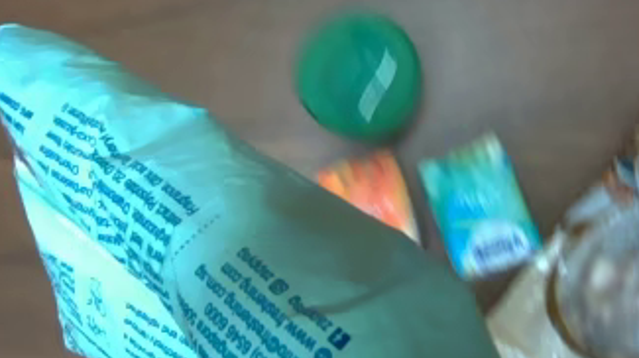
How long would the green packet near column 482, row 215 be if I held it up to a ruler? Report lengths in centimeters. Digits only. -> 7.5
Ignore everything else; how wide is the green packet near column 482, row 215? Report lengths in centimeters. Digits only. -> 5.0
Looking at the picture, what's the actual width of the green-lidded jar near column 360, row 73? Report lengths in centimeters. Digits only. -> 6.4
